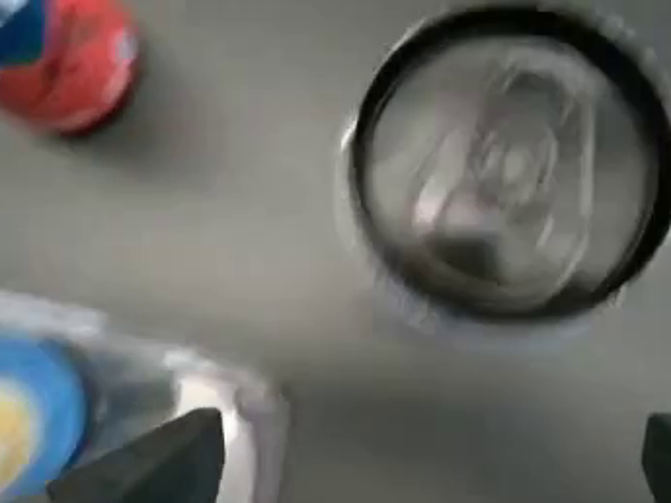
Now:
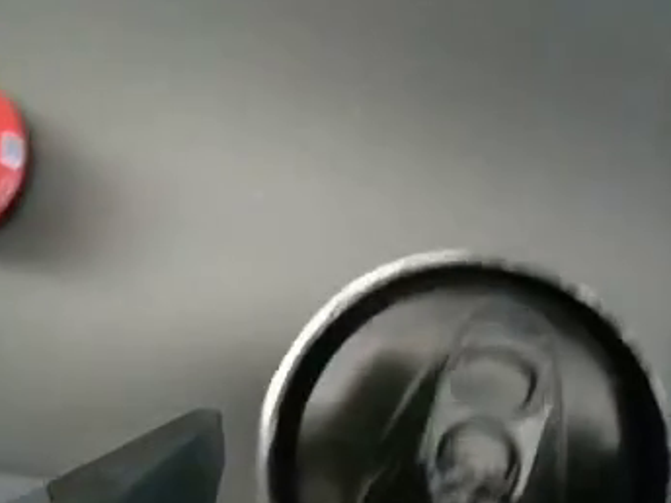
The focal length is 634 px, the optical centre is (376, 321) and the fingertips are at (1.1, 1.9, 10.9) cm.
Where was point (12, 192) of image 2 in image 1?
[122, 88]
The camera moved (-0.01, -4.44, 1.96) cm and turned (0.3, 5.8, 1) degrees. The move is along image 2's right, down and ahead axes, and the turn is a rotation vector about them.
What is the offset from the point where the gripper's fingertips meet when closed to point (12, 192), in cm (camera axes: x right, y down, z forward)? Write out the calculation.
Same point in image 1: (122, 88)
Lens distortion: small
With the camera's turn undone = (122, 88) rotated by (-0.3, -5.8, -1) degrees = (40, 86)
Parallax in y = 86 - 192 = -106 px
Pixels from centre = 86 - 321 = -235 px
Depth = (focal length · move down - pixels from centre · move ahead) / parallax = (634 · (-4.44) - (-235) · 1.96) / (-106) = (-2814.96 - (-460.6)) / (-106) = -2354.36 / (-106) = 22.2 cm
Right of the camera ≈ -12.9 cm
Down from the camera ≈ -4.6 cm
Offset = (right, down, depth) - fingertips = (-12.9, -4.6, 22.2) - (1.1, 1.9, 10.9) = (-14.0, -6.5, 11.3) cm
Between the fingers? no
